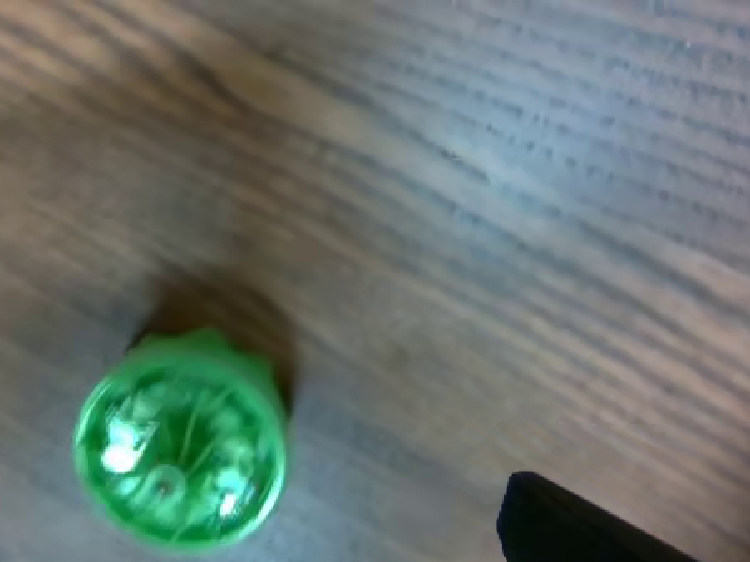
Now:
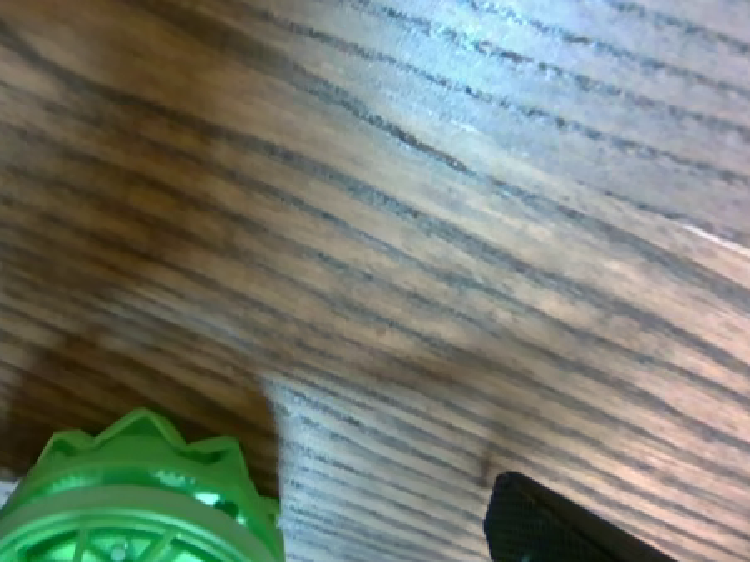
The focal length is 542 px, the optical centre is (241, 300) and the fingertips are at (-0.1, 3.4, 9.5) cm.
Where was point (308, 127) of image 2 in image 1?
[385, 143]
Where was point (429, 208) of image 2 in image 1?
[463, 203]
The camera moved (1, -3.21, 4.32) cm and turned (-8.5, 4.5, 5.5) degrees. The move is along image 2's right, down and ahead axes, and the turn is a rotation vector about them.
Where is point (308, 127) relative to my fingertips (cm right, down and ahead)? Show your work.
Same point in image 1: (385, 143)
Lens distortion: small
With the camera's turn undone = (385, 143) rotated by (8.5, -4.5, -5.5) degrees = (327, 43)
Disparity in y = 43 - 127 = -84 px
Pixels from centre = 43 - 300 = -257 px
Depth = (focal length × move down - pixels from centre × move ahead) / disparity = (542 × (-3.21) - (-257) × 4.32) / (-84) = (-1739.82 - (-1110.24)) / (-84) = -629.58 / (-84) = 7.5 cm
Right of the camera = (x - centre x) × depth / focal length = (308 - 241) × 7.5 / 542 = 0.9 cm
Down from the camera = (y - centre y) × depth / focal length = (127 - 300) × 7.5 / 542 = -2.4 cm
From the fingertips = (right, down, depth) - fingertips = (0.9, -2.4, 7.5) - (-0.1, 3.4, 9.5) = (1.0, -5.8, -2.0) cm
If I closed now, would that point be between the fingertips? no
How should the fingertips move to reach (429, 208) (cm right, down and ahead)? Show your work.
Same point in image 1: (463, 203)
Lens distortion: small
With the camera's turn undone = (463, 203) rotated by (8.5, -4.5, -5.5) degrees = (408, 102)
Disparity in y = 102 - 208 = -106 px
Pixels from centre = 102 - 300 = -198 px
Depth = (focal length × move down - pixels from centre × move ahead) / disparity = (542 × (-3.21) - (-198) × 4.32) / (-106) = (-1739.82 - (-855.36)) / (-106) = -884.46 / (-106) = 8.3 cm
Right of the camera = (x - centre x) × depth / focal length = (429 - 241) × 8.3 / 542 = 2.9 cm
Down from the camera = (y - centre y) × depth / focal length = (208 - 300) × 8.3 / 542 = -1.4 cm
From the fingertips = (right, down, depth) - fingertips = (2.9, -1.4, 8.3) - (-0.1, 3.4, 9.5) = (3.0, -4.8, -1.2) cm
If I closed now, would that point be between the fingertips? no
